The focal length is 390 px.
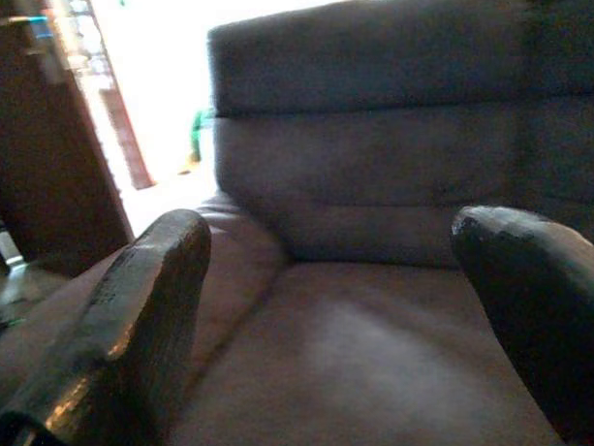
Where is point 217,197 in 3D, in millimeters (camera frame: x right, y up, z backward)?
(-184, 60, -900)

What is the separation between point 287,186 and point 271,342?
340mm

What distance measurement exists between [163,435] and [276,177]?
78.2 cm

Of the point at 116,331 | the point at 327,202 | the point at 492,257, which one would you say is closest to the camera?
the point at 116,331

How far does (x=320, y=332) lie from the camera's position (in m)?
0.63

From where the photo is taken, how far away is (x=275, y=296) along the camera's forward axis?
753 mm

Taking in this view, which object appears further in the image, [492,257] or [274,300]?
[274,300]

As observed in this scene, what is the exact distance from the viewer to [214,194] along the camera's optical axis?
0.92 m

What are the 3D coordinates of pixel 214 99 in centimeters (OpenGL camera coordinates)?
(-19.3, 28.9, -90.9)

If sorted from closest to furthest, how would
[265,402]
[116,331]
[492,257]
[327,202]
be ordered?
[116,331] → [492,257] → [265,402] → [327,202]

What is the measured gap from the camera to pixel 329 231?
824 millimetres

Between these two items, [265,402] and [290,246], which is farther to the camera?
[290,246]

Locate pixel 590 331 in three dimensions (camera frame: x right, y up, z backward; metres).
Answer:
(0.045, -0.017, -0.061)

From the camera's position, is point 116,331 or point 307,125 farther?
point 307,125

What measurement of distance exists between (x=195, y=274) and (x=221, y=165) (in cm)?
84.4

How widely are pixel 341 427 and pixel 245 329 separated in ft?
0.80

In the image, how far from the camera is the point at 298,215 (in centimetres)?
83.9

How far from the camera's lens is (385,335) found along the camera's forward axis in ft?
1.98

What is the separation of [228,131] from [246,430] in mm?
621

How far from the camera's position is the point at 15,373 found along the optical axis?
483 millimetres

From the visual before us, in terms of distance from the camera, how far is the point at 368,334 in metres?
0.61

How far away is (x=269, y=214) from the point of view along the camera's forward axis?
858 millimetres

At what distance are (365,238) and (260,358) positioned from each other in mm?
331
